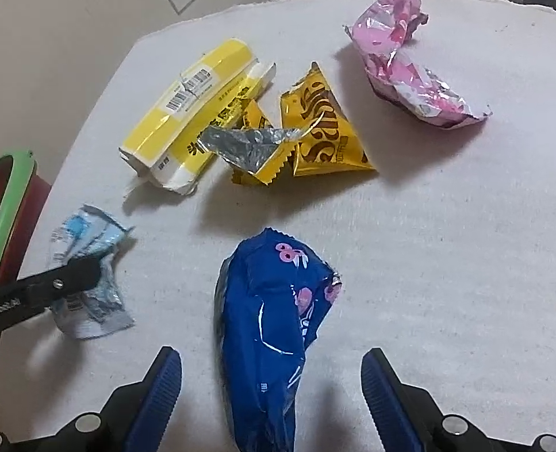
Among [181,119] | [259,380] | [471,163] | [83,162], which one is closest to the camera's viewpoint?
[259,380]

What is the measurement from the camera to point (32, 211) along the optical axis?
0.990 feet

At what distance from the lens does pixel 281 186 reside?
0.214 metres

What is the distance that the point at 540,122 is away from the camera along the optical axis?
0.176 m

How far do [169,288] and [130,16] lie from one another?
2.282 ft

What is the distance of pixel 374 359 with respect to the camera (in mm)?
106

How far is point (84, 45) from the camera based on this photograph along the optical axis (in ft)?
1.826

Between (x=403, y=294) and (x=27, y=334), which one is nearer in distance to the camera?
(x=403, y=294)

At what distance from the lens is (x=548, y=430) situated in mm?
109

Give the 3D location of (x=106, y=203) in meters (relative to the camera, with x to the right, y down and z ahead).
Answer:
(-0.139, -0.021, 0.264)

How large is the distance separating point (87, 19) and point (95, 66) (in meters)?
0.105

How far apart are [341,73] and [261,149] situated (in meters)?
0.120

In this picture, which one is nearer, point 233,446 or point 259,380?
point 259,380

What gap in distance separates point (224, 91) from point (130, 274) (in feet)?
0.469

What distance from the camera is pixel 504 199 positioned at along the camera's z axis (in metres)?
0.165

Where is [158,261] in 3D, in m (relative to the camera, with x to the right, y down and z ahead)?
(-0.078, 0.022, 0.221)

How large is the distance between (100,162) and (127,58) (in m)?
0.166

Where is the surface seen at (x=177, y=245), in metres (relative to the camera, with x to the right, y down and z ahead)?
(-0.064, 0.012, 0.221)

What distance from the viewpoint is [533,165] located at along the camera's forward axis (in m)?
0.167

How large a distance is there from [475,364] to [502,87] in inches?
7.14

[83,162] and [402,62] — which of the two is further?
[83,162]

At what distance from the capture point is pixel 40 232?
0.285m

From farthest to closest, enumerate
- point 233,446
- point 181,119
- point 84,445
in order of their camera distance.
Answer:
point 181,119 > point 233,446 > point 84,445
